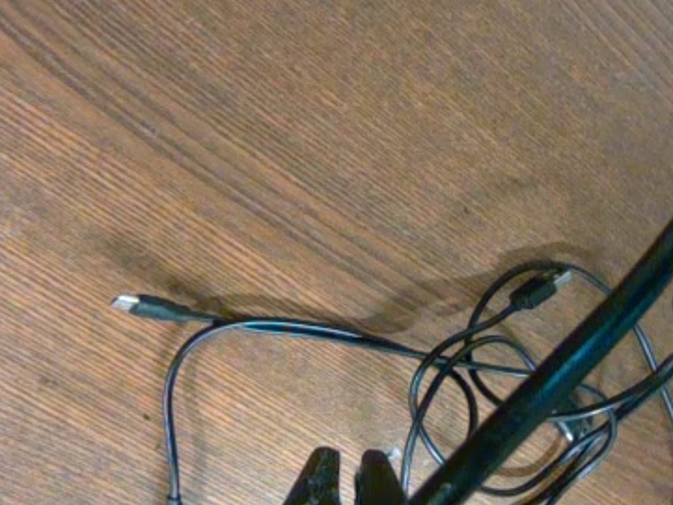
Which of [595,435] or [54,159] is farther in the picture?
[595,435]

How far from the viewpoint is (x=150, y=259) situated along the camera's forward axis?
0.785 feet

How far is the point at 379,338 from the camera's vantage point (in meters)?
0.263

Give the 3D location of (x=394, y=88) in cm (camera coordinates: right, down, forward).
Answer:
(2.5, -7.1, 26.2)

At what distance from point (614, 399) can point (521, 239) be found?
3.79 inches

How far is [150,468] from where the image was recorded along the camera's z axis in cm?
24.1

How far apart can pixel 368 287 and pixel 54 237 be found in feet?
0.409

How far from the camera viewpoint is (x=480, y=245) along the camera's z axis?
0.274 metres

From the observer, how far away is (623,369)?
29.6 cm

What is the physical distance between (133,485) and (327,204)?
137 millimetres

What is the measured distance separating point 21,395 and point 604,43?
298 mm

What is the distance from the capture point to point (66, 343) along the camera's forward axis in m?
0.232

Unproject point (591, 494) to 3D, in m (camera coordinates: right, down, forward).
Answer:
(0.128, 0.122, 0.294)

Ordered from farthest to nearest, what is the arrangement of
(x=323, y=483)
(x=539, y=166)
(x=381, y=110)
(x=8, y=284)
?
(x=539, y=166)
(x=381, y=110)
(x=8, y=284)
(x=323, y=483)

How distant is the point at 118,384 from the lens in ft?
0.780

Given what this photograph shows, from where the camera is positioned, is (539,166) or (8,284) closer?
(8,284)

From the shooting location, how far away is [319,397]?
25.8cm

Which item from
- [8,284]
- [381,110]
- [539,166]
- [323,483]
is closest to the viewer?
[323,483]

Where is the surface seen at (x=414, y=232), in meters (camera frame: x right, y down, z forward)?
(0.035, -0.009, 0.266)

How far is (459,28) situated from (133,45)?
13.8 centimetres

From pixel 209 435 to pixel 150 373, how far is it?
0.035 meters

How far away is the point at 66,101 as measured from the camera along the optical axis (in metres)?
0.230

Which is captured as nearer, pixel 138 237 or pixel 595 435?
pixel 138 237
